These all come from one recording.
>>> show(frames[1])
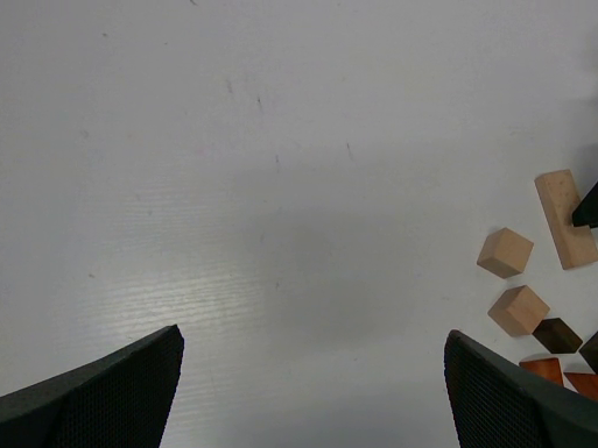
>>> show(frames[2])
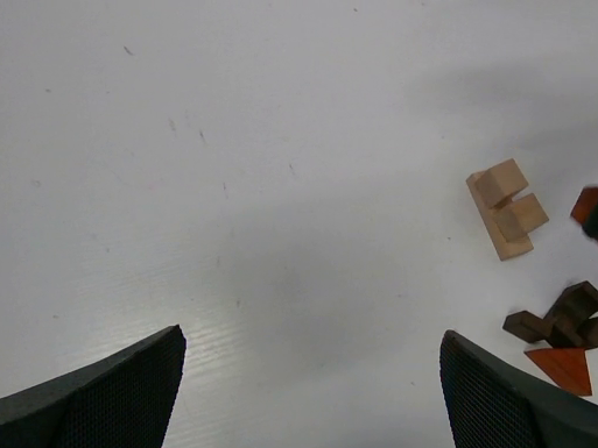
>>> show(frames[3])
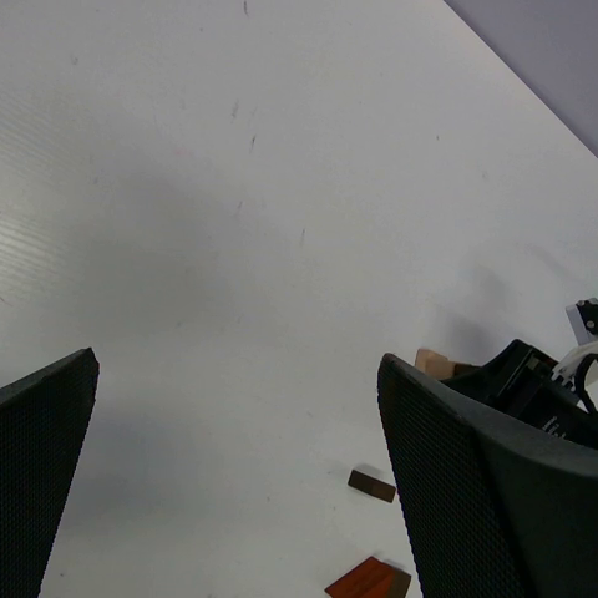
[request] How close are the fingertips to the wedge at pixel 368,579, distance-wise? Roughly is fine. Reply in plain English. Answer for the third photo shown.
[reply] The wedge at pixel 368,579 is located 15 in from the end effector's fingertips.
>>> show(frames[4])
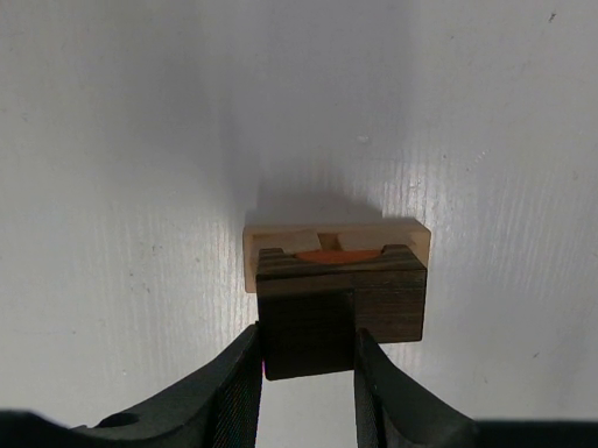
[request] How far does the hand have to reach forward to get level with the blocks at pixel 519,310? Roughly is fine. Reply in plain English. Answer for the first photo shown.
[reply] Projected onto the approach axis, the distance from the fingertips to the blocks at pixel 519,310 comes to 5 in.
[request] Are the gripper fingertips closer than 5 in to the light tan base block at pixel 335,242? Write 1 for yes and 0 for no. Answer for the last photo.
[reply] 1
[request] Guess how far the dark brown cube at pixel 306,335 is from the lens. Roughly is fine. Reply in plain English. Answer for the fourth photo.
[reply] Along the camera's viewing axis, the dark brown cube at pixel 306,335 is 6 in out.
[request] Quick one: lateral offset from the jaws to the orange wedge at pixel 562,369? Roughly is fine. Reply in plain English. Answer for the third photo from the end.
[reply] To be in line with the orange wedge at pixel 562,369, the fingertips should slide 8 in to the right.
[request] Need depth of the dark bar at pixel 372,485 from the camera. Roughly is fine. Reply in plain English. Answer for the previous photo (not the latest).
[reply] In camera coordinates, the dark bar at pixel 372,485 has a depth of 18 in.
